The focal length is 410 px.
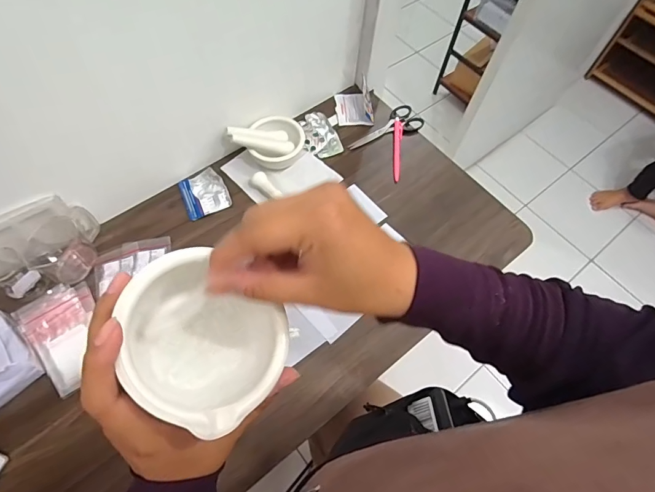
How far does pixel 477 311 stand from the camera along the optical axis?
0.25 metres

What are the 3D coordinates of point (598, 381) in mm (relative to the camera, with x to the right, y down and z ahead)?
(181, 90, 273)

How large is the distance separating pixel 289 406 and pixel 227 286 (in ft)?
1.21

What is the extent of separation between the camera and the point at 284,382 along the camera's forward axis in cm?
25.4

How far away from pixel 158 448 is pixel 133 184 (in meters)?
0.57

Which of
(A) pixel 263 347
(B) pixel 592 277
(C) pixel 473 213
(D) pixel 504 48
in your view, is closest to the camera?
(A) pixel 263 347

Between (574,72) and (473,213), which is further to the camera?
(574,72)

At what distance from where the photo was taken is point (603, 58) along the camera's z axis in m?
1.92

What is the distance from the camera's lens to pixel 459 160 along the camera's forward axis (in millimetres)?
1623

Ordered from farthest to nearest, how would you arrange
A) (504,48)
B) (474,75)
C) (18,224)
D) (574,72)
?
1. (574,72)
2. (474,75)
3. (504,48)
4. (18,224)

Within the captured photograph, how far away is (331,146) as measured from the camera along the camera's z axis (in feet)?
2.41

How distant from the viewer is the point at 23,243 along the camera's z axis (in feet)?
1.83

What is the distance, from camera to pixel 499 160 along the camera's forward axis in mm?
1689

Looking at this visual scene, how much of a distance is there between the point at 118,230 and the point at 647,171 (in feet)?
6.03

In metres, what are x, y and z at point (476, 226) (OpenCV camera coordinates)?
(0.245, -0.032, 0.671)

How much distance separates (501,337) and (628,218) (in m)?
1.70

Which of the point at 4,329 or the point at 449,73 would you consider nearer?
the point at 4,329

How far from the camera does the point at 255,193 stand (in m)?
0.69

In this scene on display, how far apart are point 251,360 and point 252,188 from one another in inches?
18.74

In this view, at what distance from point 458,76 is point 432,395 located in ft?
5.40

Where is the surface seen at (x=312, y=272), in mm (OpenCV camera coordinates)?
(-8, 14, 216)

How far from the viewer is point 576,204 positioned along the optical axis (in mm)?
1641

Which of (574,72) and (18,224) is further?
(574,72)
